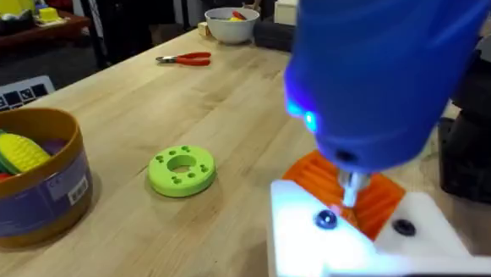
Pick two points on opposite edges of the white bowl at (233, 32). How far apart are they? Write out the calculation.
Physical size ≈ 12.4 cm
Opposite edges: (208, 25), (253, 25)
Apparent size = 253 - 208 = 45 px
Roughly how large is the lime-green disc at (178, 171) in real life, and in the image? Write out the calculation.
Physical size ≈ 8.6 cm
Opposite edges: (148, 171), (215, 171)
Apparent size = 215 - 148 = 67 px
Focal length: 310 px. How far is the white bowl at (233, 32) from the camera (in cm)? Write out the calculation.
Distance = focal length · physical size / apparent size = 310 · 12.4 / 45 = 85.4 cm
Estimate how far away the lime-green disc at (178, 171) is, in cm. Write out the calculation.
Distance = focal length · physical size / apparent size = 310 · 8.6 / 67 = 39.8 cm
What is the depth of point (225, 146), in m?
0.481
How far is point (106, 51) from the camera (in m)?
2.815
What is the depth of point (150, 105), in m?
0.580
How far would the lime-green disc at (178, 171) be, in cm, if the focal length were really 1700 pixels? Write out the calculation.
Distance = focal length · physical size / apparent size = 1700 · 8.6 / 67 = 218.2 cm
